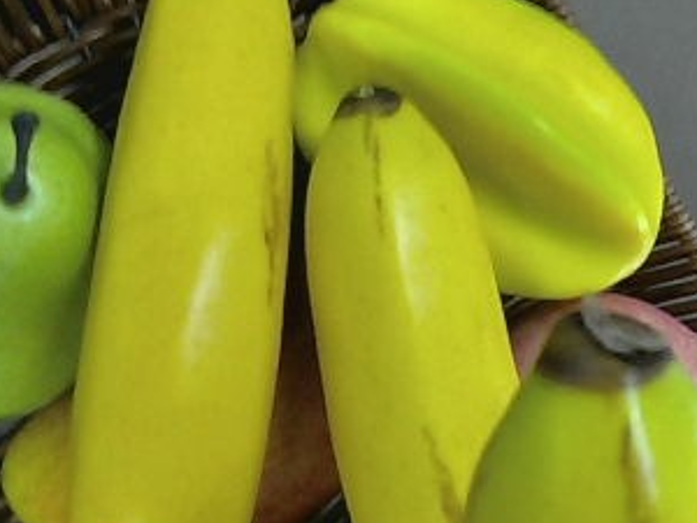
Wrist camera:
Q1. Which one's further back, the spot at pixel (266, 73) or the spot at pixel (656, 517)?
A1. Of the two, the spot at pixel (266, 73) and the spot at pixel (656, 517), the farther is the spot at pixel (266, 73).

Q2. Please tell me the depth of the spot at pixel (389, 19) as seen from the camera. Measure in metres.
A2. From where the picture was taken, the spot at pixel (389, 19) is about 0.250 meters away.

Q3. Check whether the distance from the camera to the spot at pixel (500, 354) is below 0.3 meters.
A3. Yes.

